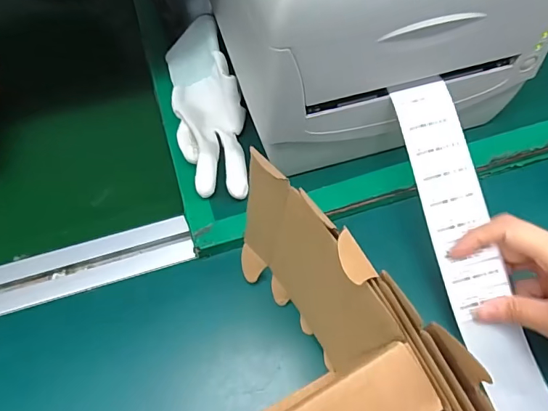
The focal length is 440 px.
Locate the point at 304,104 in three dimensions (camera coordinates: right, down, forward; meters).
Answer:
(0.020, -0.066, 0.284)

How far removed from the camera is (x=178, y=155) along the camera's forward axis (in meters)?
0.359

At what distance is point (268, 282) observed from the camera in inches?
12.75

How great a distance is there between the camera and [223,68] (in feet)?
1.164

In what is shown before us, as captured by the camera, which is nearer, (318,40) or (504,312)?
(318,40)

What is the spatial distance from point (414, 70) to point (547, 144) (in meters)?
0.161

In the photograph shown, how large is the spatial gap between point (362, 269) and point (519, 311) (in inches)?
6.39

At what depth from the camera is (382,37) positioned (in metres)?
0.263

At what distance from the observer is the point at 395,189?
0.360 meters

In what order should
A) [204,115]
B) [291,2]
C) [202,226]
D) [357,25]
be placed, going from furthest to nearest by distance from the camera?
[204,115]
[202,226]
[357,25]
[291,2]

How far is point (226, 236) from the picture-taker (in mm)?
336

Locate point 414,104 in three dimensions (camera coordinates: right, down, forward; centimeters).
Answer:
(9.7, -7.0, 30.3)

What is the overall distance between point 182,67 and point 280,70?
0.170m

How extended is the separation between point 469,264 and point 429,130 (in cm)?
9.6

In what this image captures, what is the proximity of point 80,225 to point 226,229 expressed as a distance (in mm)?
291

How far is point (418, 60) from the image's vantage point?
0.951ft

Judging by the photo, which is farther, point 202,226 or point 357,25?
point 202,226

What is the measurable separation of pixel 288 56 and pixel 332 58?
30mm

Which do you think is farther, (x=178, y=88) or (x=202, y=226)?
(x=178, y=88)

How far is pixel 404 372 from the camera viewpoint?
0.555 feet

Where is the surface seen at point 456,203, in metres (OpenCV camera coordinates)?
(0.126, -0.002, 0.304)

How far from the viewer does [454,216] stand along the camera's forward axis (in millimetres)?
304

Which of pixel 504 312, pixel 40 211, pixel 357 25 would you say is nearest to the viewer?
pixel 357 25
